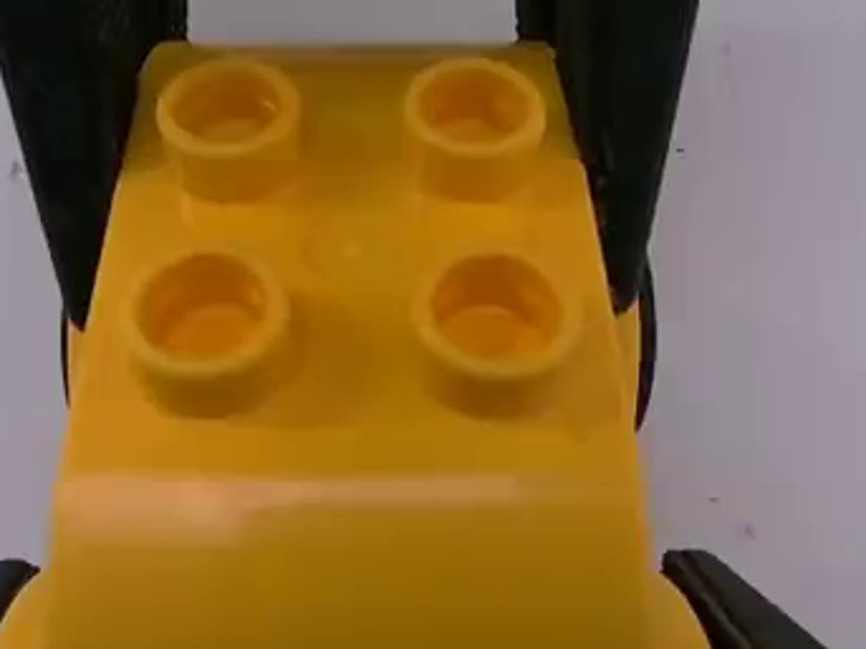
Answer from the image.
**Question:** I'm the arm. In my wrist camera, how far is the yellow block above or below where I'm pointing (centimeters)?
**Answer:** The yellow block is 2.9 centimetres up.

